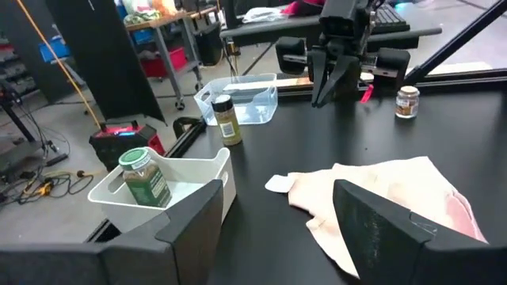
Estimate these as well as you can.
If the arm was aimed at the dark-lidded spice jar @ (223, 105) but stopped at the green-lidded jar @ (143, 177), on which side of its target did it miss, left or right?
Left.
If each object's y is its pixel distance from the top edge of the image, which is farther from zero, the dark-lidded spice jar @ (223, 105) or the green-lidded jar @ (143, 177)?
The green-lidded jar.
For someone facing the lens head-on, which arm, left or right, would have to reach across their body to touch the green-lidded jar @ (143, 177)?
Left.
